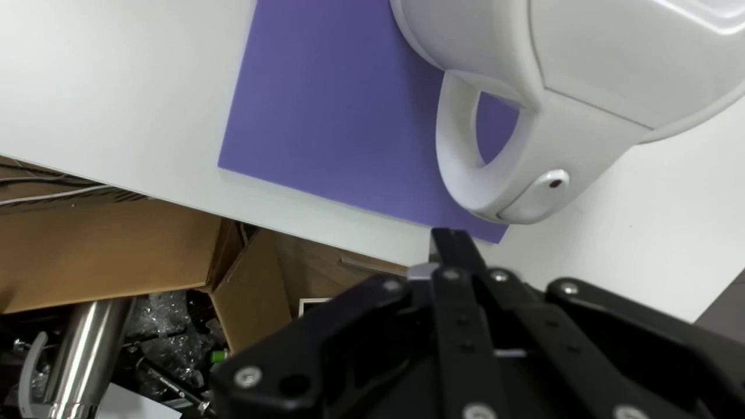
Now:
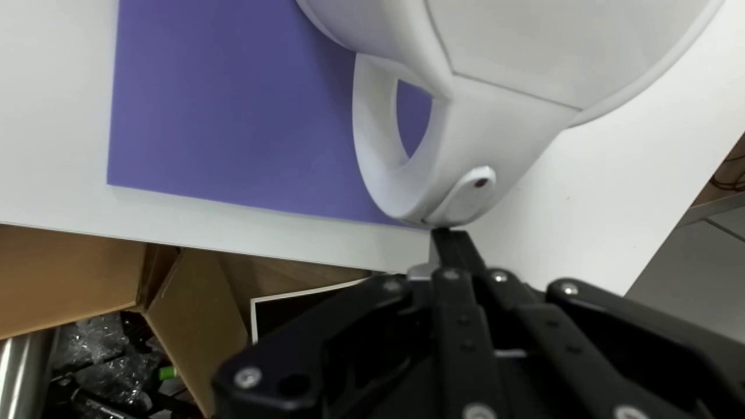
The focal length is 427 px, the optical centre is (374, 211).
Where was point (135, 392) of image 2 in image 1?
[188, 370]
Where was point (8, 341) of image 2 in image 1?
[94, 303]
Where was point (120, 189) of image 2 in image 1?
[226, 172]
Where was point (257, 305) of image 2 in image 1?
[305, 305]
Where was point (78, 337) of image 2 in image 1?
[149, 310]
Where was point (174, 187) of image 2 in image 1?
[270, 176]
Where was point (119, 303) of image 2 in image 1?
[191, 282]
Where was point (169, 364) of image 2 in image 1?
[221, 348]
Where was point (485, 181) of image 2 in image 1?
[559, 183]
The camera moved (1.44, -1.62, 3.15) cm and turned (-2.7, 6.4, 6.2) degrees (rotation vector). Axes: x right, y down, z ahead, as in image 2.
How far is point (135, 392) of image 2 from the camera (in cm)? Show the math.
Match in image 1: (188, 370)
Lens distortion: small
Without the rotation = (188, 370) rotated by (2.7, -6.4, -6.2) degrees = (151, 378)
Shift in x = 151 - 135 = 16 px
Pixels from centre = 151 - 374 = -223 px
Depth = (focal length * move right - pixels from centre * move ahead) / shift = (427 * 1.44 - (-223) * 3.15) / 16 = (614.88 - (-702.45)) / 16 = 1317.33 / 16 = 82.3 cm
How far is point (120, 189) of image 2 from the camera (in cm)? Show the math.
Match in image 1: (226, 172)
Lens distortion: small
Without the rotation = (226, 172) rotated by (2.7, -6.4, -6.2) degrees = (165, 169)
Shift in x = 165 - 120 = 45 px
Pixels from centre = 165 - 374 = -209 px
Depth = (focal length * move right - pixels from centre * move ahead) / shift = (427 * 1.44 - (-209) * 3.15) / 45 = (614.88 - (-658.35)) / 45 = 1273.23 / 45 = 28.3 cm
